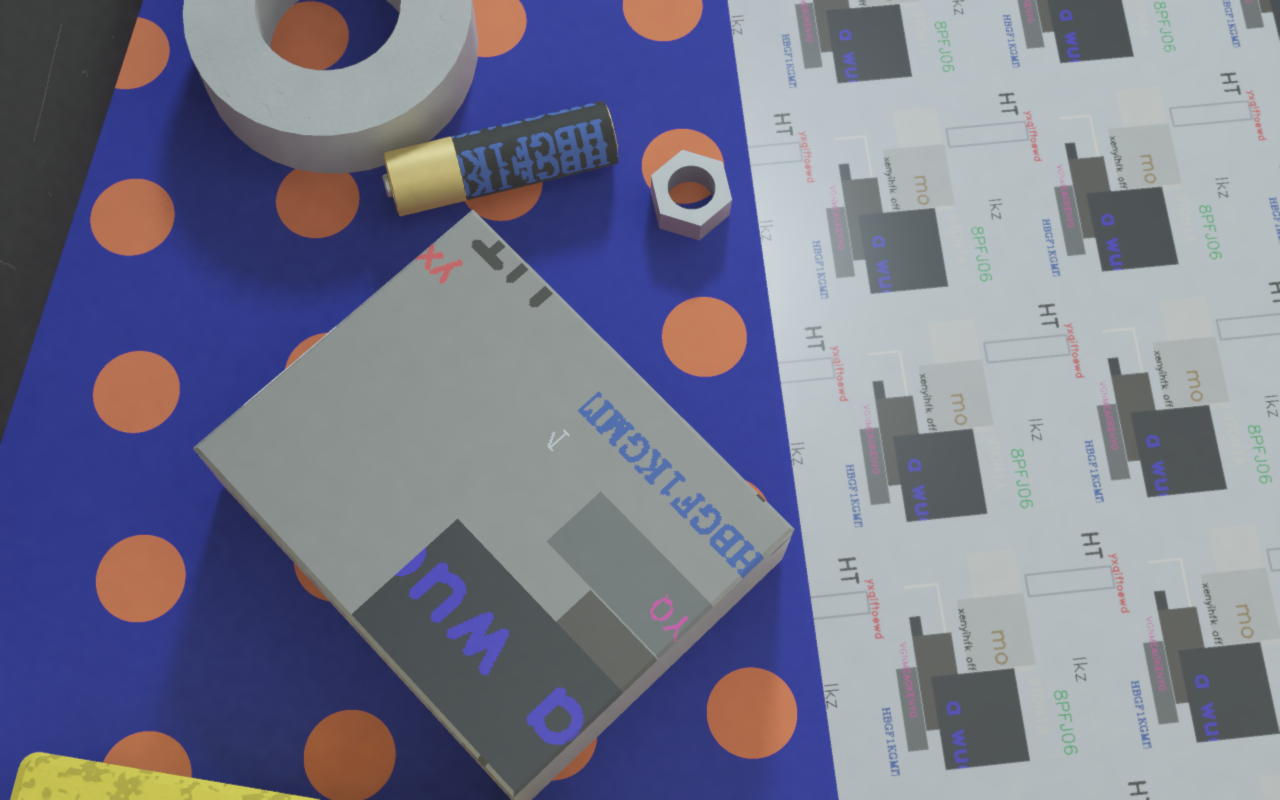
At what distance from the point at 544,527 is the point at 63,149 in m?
0.136

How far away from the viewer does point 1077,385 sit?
3.862 feet

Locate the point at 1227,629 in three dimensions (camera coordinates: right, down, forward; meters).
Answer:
(0.375, 0.146, 1.128)

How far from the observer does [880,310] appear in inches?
46.91

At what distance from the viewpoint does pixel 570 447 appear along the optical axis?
34.8 cm

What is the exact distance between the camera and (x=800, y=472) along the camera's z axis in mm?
1156

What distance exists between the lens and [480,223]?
0.362m

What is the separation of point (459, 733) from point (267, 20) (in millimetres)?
171

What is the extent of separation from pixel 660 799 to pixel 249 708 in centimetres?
8.5

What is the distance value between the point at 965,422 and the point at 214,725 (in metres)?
0.866

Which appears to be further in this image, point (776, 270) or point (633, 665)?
point (776, 270)

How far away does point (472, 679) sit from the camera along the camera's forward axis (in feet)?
1.094

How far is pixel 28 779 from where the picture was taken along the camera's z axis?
1.082ft

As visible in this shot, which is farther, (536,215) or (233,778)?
(536,215)

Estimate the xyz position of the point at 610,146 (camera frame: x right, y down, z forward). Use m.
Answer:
(-0.006, -0.055, 0.386)

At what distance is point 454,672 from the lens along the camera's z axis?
1.095 ft

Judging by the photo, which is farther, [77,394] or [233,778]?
[77,394]
